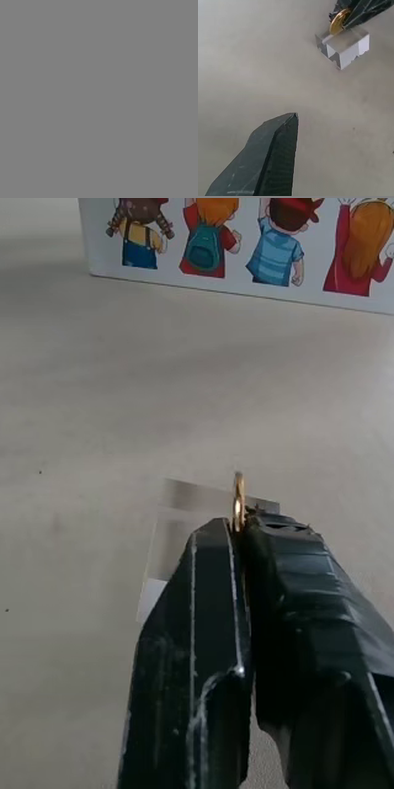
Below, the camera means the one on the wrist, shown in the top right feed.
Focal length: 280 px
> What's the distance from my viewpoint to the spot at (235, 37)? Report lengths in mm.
227 mm
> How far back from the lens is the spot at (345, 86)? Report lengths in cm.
20.4 cm
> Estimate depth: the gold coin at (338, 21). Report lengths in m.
0.206 m
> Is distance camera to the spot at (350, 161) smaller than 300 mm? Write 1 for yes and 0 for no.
1
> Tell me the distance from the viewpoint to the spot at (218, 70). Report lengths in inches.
8.6 in
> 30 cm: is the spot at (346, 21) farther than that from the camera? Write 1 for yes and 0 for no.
0
